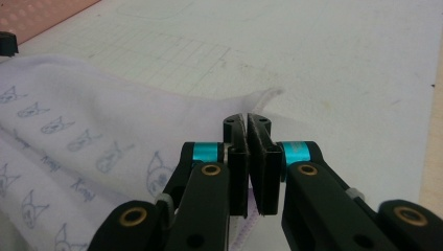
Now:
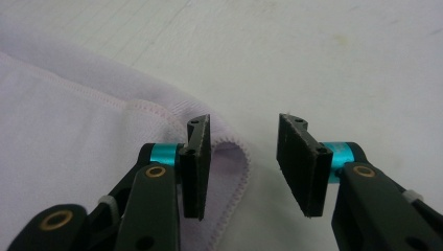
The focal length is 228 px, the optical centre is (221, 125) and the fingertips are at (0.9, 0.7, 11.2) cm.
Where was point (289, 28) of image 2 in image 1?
[288, 94]
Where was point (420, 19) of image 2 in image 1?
[384, 92]
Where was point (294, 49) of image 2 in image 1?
[291, 110]
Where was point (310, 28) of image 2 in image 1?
[303, 95]
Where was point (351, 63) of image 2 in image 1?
[334, 123]
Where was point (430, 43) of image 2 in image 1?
[392, 110]
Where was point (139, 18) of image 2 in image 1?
[172, 80]
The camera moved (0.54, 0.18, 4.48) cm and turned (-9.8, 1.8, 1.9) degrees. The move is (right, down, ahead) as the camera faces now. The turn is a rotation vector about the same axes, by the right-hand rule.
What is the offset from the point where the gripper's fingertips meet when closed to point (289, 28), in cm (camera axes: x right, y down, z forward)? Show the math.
Same point in image 1: (288, 94)
Lens distortion: small
Without the rotation = (288, 94) rotated by (9.8, -1.8, -1.9) degrees = (281, 51)
Disparity in y = 51 - 28 = 23 px
Pixels from centre = 51 - 125 = -74 px
Depth = (focal length * move down - pixels from centre * move ahead) / disparity = (228 * 0.18 - (-74) * 4.48) / 23 = (41.04 - (-331.52)) / 23 = 372.56 / 23 = 16.2 cm
Right of the camera = (x - centre x) * depth / focal length = (289 - 221) * 16.2 / 228 = 4.8 cm
Down from the camera = (y - centre y) * depth / focal length = (28 - 125) * 16.2 / 228 = -6.9 cm
Offset = (right, down, depth) - fingertips = (4.8, -6.9, 16.2) - (0.9, 0.7, 11.2) = (3.9, -7.6, 5.0) cm
Is that point where the fingertips would close? no
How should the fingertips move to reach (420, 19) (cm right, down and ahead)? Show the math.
Same point in image 1: (384, 92)
Lens distortion: small
Without the rotation = (384, 92) rotated by (9.8, -1.8, -1.9) degrees = (378, 46)
Disparity in x = 378 - 420 = -42 px
Pixels from centre = 378 - 221 = 157 px
Depth = (focal length * move right - pixels from centre * move ahead) / disparity = (228 * 0.54 - 157 * 4.48) / (-42) = (123.12 - 703.36) / (-42) = -580.24 / (-42) = 13.8 cm
Right of the camera ~ 12.2 cm
Down from the camera ~ -6.5 cm
Offset = (right, down, depth) - fingertips = (12.2, -6.5, 13.8) - (0.9, 0.7, 11.2) = (11.3, -7.2, 2.6) cm
Is that point where the fingertips would close? no
